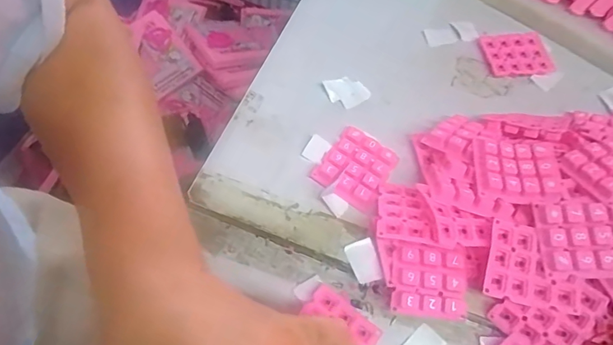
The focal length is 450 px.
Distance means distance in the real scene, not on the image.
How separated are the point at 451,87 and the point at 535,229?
0.17 metres

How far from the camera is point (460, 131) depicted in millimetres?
347

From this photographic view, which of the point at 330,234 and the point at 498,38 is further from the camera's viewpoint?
the point at 498,38

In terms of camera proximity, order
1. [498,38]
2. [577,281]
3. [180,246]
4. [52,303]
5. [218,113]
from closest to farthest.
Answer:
[180,246], [577,281], [52,303], [498,38], [218,113]

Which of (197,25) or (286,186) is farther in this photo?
(197,25)

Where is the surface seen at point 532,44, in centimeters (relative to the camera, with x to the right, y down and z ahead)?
(21.9, -12.4, 43.3)

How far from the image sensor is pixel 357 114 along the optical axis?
1.256 ft

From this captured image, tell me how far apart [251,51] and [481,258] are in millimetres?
742

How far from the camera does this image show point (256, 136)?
0.36 meters

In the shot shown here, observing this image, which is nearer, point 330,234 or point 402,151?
point 330,234

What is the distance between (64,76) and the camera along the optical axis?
26.8 cm

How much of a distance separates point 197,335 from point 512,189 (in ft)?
0.75

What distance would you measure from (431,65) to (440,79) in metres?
0.02

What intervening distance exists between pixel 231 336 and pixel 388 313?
14.9 centimetres

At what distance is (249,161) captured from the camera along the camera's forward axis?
1.139ft

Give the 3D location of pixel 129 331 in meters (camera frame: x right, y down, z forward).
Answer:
(-0.074, 0.066, 0.186)

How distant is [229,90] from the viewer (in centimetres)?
91.5

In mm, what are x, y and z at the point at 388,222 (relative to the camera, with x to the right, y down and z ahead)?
(56, 34, 305)

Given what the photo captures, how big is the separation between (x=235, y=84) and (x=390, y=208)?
0.65 m

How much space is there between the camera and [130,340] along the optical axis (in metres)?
0.18

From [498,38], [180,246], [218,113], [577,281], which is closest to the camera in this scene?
[180,246]

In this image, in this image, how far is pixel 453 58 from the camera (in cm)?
42.7

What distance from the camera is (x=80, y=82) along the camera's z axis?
0.869ft
